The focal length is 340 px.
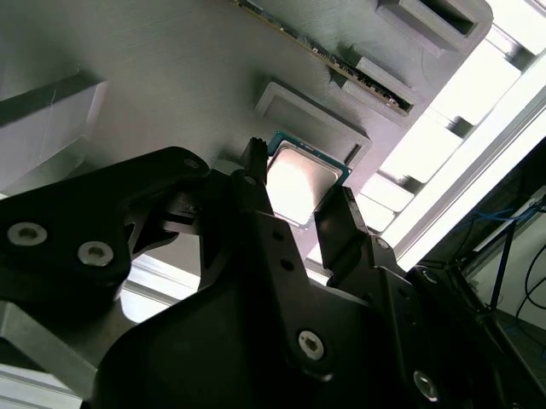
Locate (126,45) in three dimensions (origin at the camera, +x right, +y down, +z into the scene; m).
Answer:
(-0.067, -0.072, 0.153)

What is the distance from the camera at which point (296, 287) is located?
0.076 m

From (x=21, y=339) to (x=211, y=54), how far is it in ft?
0.436

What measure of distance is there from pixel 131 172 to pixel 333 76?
105mm

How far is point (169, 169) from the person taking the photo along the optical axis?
0.103m

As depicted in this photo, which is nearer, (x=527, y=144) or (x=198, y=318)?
(x=198, y=318)

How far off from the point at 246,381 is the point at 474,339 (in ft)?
0.218

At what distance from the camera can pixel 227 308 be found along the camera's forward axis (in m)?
0.072

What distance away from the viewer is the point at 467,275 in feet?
3.918

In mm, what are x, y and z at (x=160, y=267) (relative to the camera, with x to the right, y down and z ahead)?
(-76, 44, 230)

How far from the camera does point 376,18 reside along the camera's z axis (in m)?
0.147

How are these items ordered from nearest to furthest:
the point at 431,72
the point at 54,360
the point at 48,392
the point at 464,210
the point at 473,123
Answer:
the point at 54,360 → the point at 431,72 → the point at 473,123 → the point at 464,210 → the point at 48,392

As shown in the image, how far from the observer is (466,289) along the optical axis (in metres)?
1.070

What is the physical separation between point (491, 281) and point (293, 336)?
4.486ft

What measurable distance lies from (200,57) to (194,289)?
0.157 meters

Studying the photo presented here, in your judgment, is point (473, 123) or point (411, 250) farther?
point (411, 250)

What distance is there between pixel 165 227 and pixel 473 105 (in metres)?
0.163

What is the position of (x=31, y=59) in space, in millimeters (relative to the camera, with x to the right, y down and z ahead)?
(-113, -68, 157)

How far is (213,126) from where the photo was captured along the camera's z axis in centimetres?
17.2

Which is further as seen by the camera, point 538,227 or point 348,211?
point 538,227

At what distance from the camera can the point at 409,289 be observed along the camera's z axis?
0.097 metres

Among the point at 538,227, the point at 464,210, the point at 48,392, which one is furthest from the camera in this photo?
the point at 538,227

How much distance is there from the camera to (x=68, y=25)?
0.490 ft
